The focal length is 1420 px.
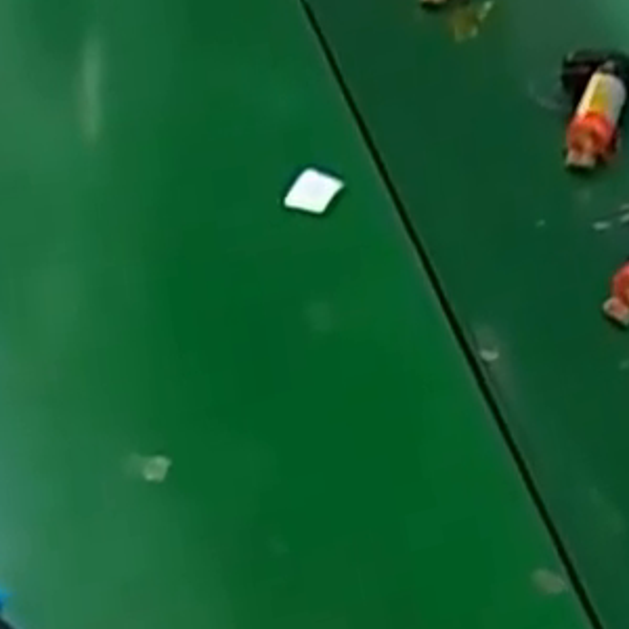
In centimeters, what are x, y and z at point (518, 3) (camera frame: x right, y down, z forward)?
(8.5, -12.9, 59.9)

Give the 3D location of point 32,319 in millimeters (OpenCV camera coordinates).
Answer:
(-92, 2, 478)

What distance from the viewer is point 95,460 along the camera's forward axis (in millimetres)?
450

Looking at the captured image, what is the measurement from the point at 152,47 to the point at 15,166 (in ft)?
0.30

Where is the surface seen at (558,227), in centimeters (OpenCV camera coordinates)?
(8.9, -3.2, 51.8)

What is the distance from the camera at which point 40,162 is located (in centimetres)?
52.9

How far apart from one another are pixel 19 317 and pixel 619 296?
0.661 feet

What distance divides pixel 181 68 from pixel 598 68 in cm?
16.1

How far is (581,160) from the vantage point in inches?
21.07

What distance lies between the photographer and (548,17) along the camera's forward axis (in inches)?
23.33

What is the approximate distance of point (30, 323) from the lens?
478 mm

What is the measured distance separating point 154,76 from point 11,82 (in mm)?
54

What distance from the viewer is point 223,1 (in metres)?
0.60

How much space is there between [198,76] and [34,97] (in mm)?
63

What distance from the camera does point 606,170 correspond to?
1.758 feet

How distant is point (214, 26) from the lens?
1.934 ft

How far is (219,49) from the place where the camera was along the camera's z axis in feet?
1.89

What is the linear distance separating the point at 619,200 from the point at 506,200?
0.143 ft
